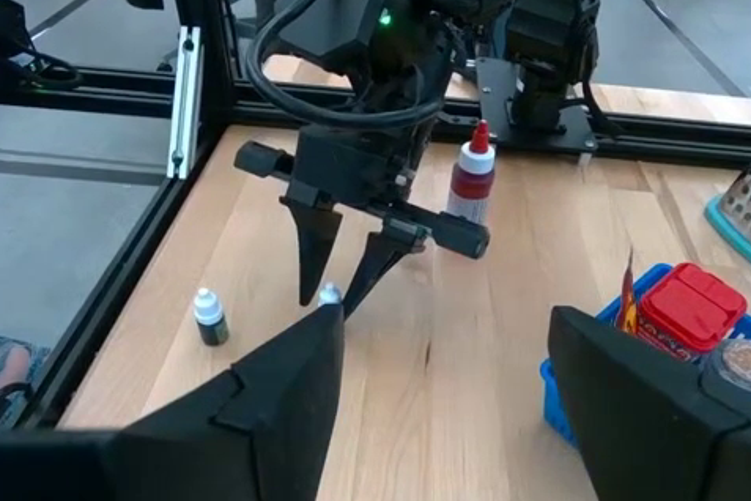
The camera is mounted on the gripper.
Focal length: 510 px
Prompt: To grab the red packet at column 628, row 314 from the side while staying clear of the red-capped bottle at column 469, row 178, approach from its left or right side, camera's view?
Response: Right

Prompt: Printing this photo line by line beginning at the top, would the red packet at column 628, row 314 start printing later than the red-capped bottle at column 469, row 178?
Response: Yes

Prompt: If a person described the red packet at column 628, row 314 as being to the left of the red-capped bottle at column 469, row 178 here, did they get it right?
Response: No

